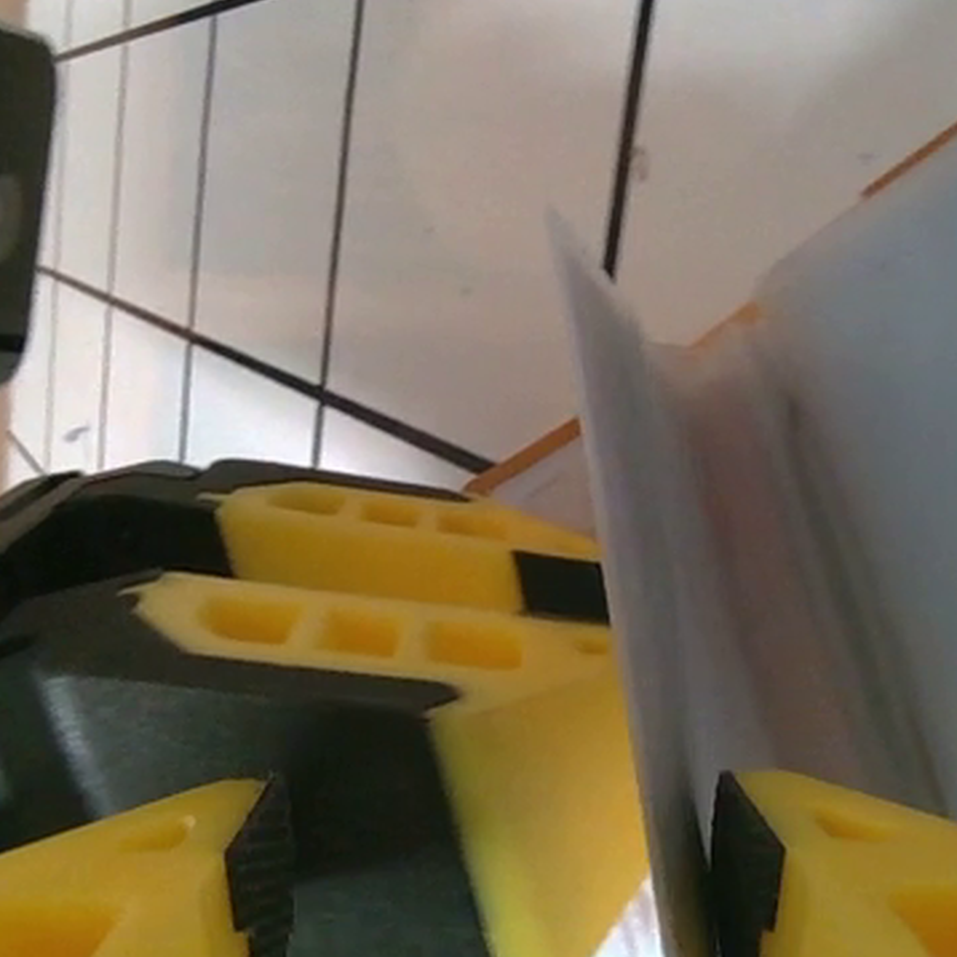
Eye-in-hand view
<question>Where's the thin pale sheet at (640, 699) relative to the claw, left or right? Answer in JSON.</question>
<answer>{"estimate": "right"}</answer>
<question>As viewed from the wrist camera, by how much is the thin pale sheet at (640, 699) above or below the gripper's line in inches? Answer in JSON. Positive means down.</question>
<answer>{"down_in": -0.4}</answer>
